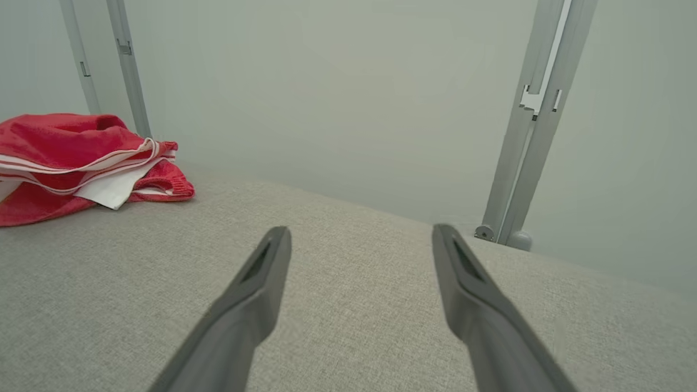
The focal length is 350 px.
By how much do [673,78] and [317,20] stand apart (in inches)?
23.32

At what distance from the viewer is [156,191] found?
43.3cm

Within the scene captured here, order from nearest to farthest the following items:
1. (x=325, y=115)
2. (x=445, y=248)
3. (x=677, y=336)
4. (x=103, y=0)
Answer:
(x=445, y=248)
(x=677, y=336)
(x=325, y=115)
(x=103, y=0)

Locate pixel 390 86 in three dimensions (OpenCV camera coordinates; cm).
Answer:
(8.1, -21.0, 67.9)

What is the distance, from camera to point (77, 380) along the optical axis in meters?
0.219

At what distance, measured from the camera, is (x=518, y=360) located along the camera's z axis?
66 mm

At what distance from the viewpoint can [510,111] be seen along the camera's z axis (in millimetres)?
604

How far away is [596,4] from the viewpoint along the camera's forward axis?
0.506 m

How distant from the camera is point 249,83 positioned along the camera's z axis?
0.823 m

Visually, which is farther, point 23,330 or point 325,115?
point 325,115

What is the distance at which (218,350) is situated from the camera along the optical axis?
6.6 cm

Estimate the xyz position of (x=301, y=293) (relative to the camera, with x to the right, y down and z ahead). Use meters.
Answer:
(-0.040, 0.083, 0.295)

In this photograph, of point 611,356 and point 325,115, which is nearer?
point 611,356

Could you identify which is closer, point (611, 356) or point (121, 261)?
point (611, 356)

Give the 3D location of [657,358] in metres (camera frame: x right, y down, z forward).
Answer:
(0.238, 0.125, 0.259)

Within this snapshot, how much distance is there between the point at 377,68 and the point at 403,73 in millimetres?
52

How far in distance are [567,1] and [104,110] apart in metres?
1.094

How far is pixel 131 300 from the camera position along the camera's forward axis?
282 millimetres

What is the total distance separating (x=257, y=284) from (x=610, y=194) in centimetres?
68.2

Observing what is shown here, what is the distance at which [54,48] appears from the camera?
0.815m

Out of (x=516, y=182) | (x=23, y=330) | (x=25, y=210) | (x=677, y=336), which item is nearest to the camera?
(x=23, y=330)

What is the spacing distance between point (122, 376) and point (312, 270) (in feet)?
0.532

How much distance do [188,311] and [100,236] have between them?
6.65 inches
